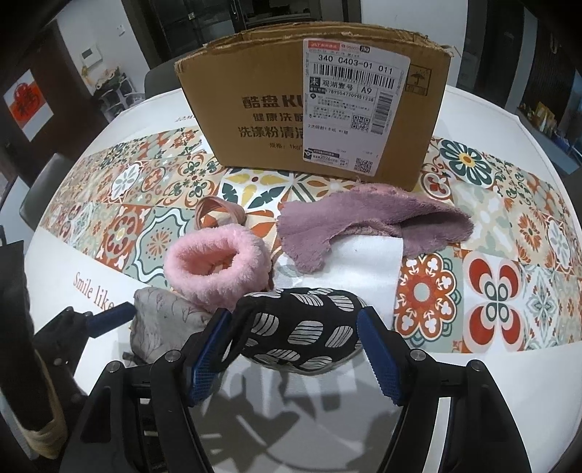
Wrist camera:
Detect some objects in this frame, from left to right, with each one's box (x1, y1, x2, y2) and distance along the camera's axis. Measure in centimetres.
1. gray cloth: [130, 287, 212, 363], 14.8 cm
2. pink fluffy headband: [164, 223, 271, 313], 17.5 cm
3. brown cardboard box: [176, 22, 450, 190], 14.2 cm
4. white paper sheet: [273, 235, 403, 329], 16.6 cm
5. purple cloth: [277, 184, 474, 273], 17.2 cm

